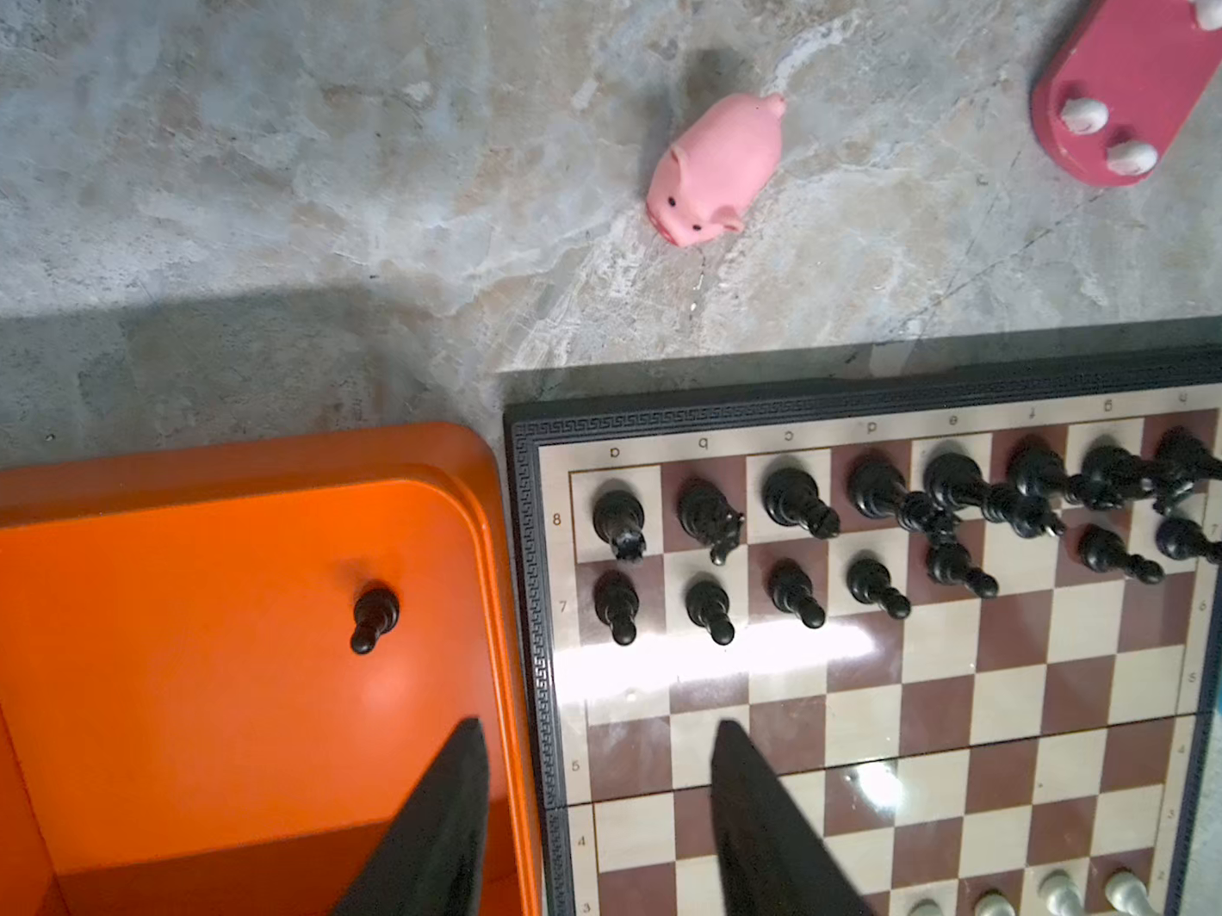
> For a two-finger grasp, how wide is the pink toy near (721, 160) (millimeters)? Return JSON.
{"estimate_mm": 30}
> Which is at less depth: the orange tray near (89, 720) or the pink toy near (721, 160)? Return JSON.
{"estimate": "pink toy"}
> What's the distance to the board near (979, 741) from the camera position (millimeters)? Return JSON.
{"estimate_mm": 239}
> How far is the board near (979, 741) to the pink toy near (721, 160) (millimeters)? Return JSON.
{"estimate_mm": 239}
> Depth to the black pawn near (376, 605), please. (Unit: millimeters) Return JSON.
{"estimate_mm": 207}
